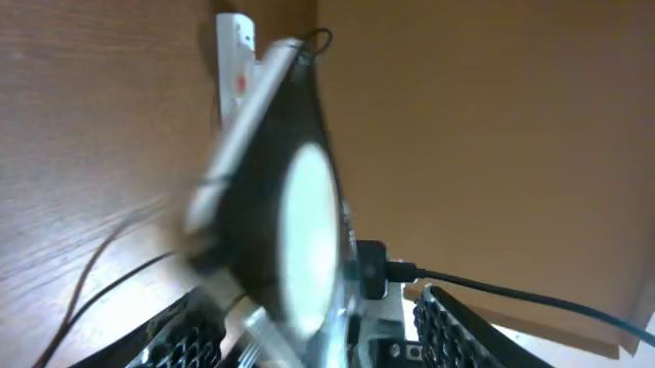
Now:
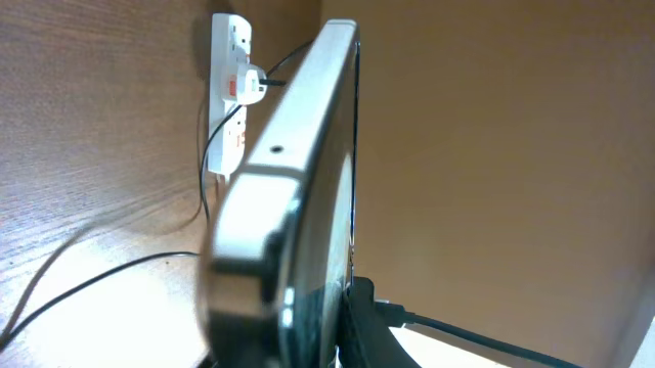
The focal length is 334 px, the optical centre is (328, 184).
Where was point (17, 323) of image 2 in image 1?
[74, 313]
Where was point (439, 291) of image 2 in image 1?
[455, 266]
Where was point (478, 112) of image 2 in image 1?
[481, 88]
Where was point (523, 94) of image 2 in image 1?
[525, 65]
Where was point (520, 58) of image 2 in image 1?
[519, 30]
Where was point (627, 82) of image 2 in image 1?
[630, 43]
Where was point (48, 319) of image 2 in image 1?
[98, 309]
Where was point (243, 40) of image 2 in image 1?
[247, 37]
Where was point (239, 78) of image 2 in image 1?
[248, 74]
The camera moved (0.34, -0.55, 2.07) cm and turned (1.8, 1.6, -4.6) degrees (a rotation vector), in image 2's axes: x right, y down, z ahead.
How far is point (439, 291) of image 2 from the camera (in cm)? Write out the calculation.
Match in image 1: (455, 266)
Lens distortion: small
With the camera's turn undone = (455, 266) rotated by (-1.8, -1.6, 4.6) degrees = (438, 286)
Parallax in y = 286 - 291 = -5 px, too small to triangulate
Depth by eye ≈ 81.2 cm
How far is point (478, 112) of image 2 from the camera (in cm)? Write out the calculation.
Match in image 1: (481, 88)
Lens distortion: small
With the camera's turn undone = (481, 88) rotated by (-1.8, -1.6, 4.6) degrees = (475, 112)
Parallax in x = 475 - 478 = -3 px, too small to triangulate
Depth by eye ≈ 69.1 cm
